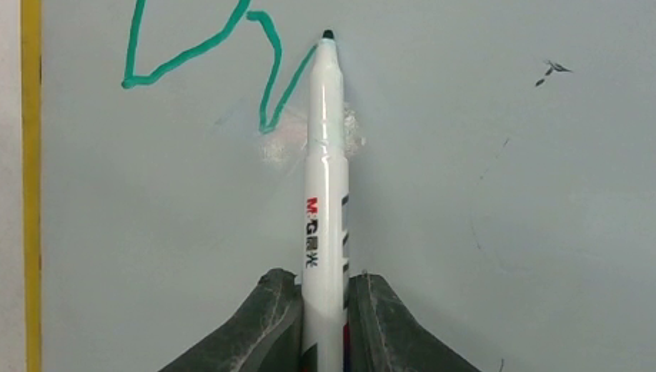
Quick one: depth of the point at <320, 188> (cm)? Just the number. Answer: 13.7
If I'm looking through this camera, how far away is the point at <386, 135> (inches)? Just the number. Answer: 6.2
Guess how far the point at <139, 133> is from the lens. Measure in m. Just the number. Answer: 0.181
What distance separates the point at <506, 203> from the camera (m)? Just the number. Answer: 0.155
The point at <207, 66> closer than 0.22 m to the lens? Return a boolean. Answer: True
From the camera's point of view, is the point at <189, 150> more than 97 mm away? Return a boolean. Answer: True
